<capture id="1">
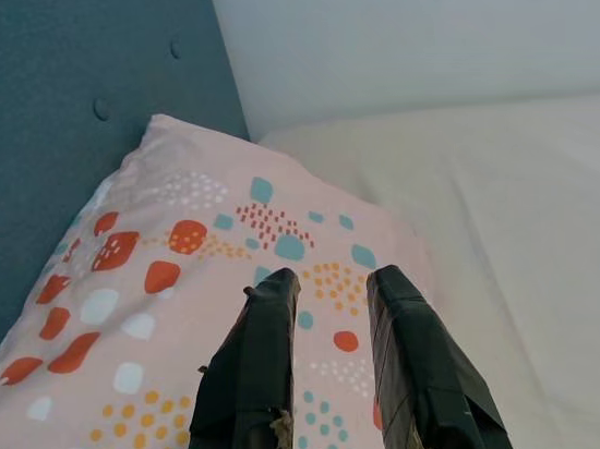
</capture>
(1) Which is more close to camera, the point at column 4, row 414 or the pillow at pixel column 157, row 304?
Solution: the point at column 4, row 414
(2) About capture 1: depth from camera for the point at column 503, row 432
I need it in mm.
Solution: 67 millimetres
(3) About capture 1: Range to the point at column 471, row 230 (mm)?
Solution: 572 millimetres
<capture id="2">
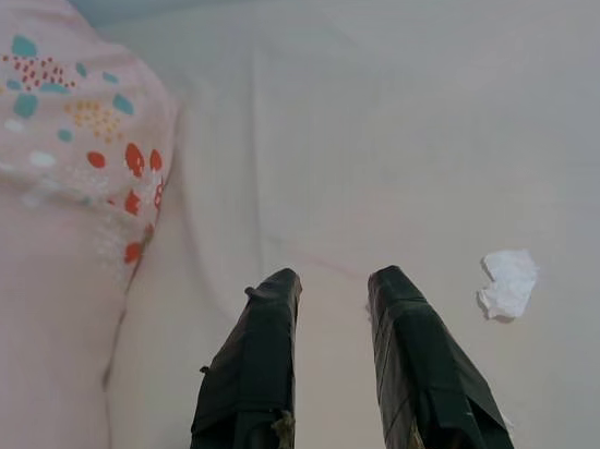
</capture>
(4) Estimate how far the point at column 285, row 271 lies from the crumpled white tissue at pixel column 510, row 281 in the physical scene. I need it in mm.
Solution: 325 millimetres
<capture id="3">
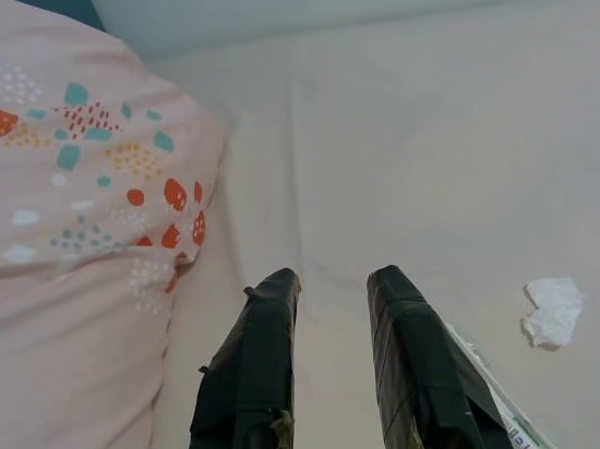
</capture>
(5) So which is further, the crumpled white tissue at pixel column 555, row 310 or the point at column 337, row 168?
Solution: the point at column 337, row 168
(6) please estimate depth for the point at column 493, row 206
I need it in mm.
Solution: 468 millimetres
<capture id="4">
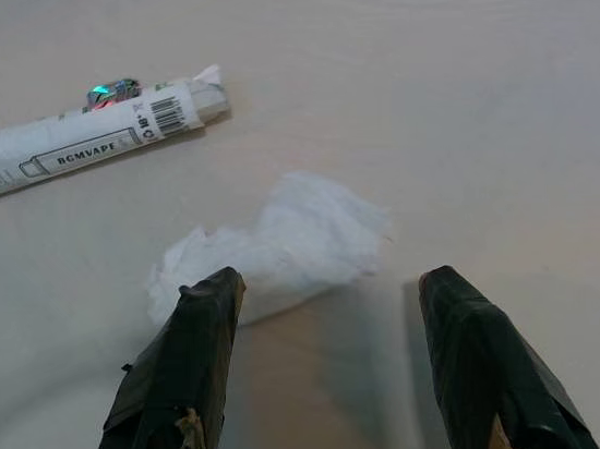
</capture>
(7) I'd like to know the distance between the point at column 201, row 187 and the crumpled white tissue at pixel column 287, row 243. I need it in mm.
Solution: 46 millimetres
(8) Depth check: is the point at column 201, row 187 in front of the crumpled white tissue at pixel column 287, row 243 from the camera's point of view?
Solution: nope
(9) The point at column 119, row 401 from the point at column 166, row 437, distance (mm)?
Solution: 14 millimetres
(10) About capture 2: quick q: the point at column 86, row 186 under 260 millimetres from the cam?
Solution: nope
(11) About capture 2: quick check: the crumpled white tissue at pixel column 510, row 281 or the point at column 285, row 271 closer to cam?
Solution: the point at column 285, row 271
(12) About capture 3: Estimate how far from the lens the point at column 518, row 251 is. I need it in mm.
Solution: 420 millimetres
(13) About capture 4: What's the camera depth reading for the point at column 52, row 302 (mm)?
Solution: 131 millimetres
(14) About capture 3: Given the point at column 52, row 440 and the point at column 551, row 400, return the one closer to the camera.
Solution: the point at column 52, row 440
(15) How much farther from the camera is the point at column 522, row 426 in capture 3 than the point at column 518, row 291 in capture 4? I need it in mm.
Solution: 194 millimetres
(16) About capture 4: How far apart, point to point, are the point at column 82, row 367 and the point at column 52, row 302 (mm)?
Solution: 26 millimetres
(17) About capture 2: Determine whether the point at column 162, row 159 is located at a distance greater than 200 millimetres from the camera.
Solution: yep
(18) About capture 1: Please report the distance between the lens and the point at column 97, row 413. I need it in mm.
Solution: 232 millimetres
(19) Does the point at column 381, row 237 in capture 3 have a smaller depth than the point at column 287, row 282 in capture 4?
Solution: nope
